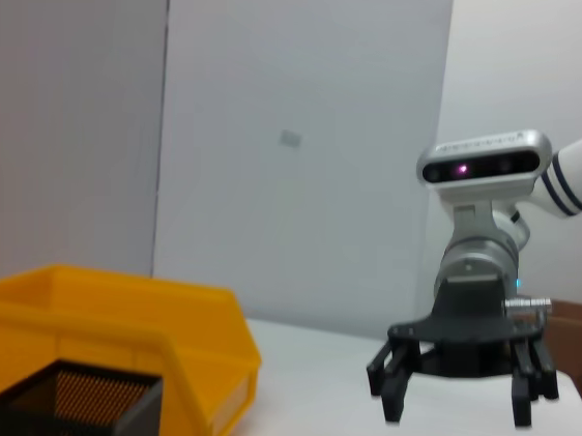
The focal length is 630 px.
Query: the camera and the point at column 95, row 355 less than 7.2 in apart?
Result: no
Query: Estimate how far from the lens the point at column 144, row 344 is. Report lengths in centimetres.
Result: 44.3 cm
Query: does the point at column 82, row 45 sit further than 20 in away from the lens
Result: yes
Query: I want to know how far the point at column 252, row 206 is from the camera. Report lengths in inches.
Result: 36.4 in
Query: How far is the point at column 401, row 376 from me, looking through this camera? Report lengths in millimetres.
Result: 404 mm
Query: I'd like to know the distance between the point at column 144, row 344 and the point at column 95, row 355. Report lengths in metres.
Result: 0.042 m
